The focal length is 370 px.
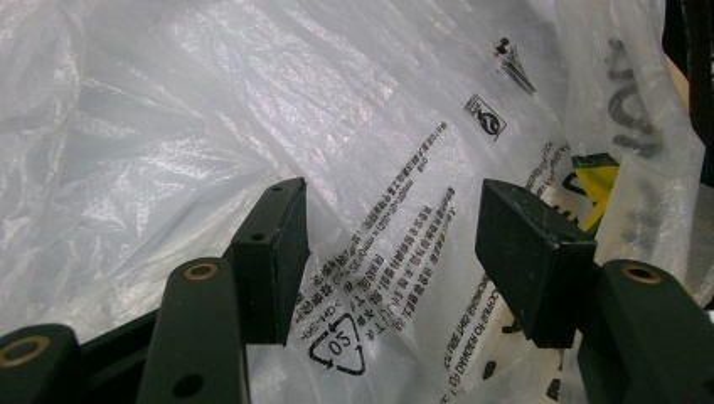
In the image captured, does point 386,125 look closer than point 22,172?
No

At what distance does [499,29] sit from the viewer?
195 mm

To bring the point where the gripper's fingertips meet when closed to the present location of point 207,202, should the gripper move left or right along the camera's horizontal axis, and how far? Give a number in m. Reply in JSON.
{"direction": "left", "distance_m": 0.053}

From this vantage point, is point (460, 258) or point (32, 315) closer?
point (32, 315)

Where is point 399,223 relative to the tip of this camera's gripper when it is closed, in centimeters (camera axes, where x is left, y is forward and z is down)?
(-0.6, 2.1, 0.6)

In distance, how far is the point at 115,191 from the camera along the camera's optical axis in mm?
98

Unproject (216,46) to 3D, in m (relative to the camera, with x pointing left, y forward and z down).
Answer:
(0.048, 0.123, -0.053)

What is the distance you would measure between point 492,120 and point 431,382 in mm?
118

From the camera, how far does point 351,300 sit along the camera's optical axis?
0.116m

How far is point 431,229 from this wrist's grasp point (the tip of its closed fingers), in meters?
0.033

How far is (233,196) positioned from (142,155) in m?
0.027

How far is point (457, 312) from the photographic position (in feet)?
0.433

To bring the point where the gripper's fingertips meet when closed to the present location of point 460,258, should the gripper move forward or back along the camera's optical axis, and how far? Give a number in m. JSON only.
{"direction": "forward", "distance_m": 0.026}

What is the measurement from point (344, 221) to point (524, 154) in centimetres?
10.3

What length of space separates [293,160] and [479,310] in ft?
0.284

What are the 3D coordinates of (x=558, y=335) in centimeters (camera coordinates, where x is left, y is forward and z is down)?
(-4.1, 7.4, 2.7)

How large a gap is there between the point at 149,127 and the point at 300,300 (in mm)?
67

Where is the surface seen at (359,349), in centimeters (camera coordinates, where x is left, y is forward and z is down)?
(-0.1, 11.3, 4.5)

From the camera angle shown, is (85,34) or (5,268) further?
(85,34)

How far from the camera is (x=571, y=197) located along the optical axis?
0.177m

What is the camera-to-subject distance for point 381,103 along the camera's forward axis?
14.6 centimetres

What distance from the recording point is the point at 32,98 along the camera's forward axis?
9.4 cm

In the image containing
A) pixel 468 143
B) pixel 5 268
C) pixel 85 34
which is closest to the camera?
pixel 5 268

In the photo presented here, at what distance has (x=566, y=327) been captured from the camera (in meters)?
0.073

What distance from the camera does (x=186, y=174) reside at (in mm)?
106

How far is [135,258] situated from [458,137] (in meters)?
0.128

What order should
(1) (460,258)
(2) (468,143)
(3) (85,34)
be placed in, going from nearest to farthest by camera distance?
(3) (85,34), (1) (460,258), (2) (468,143)
